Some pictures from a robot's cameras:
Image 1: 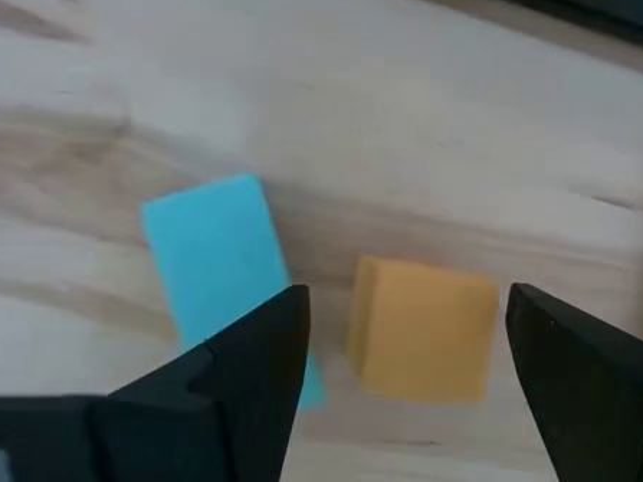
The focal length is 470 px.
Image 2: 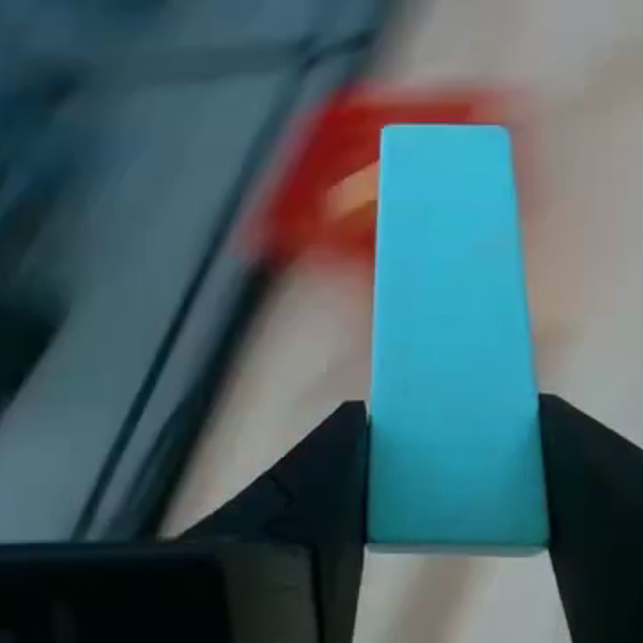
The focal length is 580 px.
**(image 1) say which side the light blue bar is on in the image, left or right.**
Left.

